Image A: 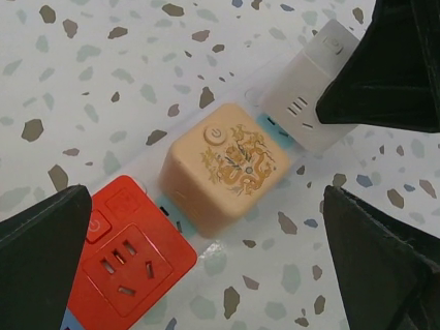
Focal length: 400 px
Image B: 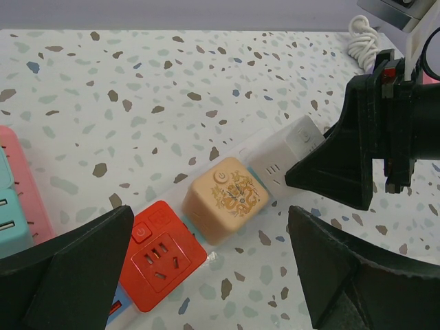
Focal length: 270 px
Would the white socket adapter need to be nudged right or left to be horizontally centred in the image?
Left
